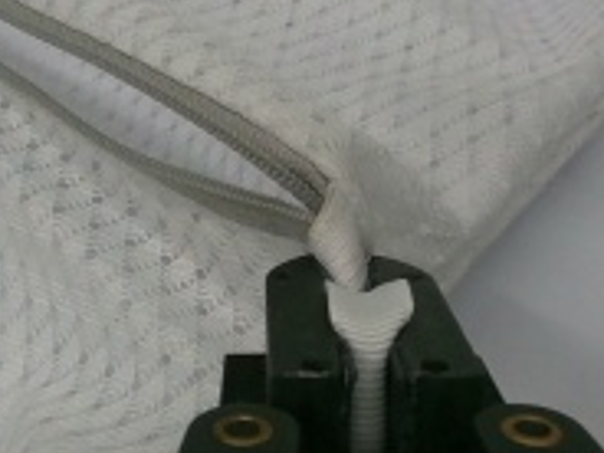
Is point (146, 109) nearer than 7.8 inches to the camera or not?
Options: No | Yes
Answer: Yes
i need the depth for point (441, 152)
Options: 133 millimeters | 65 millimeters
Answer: 133 millimeters
